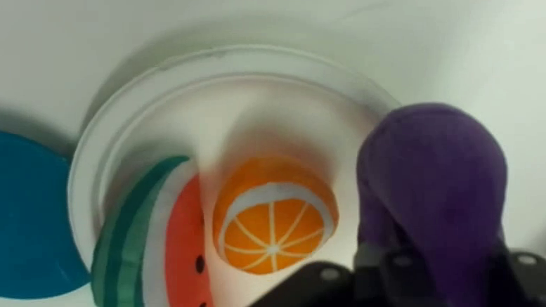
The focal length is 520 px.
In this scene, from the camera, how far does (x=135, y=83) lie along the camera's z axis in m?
0.233

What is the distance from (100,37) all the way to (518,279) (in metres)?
0.193

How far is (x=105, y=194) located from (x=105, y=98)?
0.045 m

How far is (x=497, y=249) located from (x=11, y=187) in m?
0.224

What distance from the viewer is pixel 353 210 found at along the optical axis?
0.845 feet

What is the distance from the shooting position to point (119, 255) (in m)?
0.204

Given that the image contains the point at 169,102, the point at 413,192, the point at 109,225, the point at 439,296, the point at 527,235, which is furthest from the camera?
the point at 527,235

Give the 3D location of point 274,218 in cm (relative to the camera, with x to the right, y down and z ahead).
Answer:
(0.1, 2.6, 20.9)

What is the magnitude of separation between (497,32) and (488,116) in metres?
0.039

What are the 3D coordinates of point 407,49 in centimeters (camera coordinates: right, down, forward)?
(5.9, -4.6, 22.3)

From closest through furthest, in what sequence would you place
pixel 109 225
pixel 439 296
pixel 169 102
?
pixel 439 296, pixel 109 225, pixel 169 102

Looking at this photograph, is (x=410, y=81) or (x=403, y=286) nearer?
(x=403, y=286)

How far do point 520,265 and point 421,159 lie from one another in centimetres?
3.9

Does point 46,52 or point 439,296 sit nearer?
point 439,296

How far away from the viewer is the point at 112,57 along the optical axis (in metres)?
0.237

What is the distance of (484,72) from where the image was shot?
0.225 metres

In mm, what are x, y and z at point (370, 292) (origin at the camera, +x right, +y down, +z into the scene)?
(23, 33, 120)

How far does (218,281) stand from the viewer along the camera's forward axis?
0.894 ft

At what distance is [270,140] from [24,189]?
0.391ft

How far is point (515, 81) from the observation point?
0.226m

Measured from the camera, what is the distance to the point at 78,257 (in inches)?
10.89

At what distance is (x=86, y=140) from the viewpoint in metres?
0.246
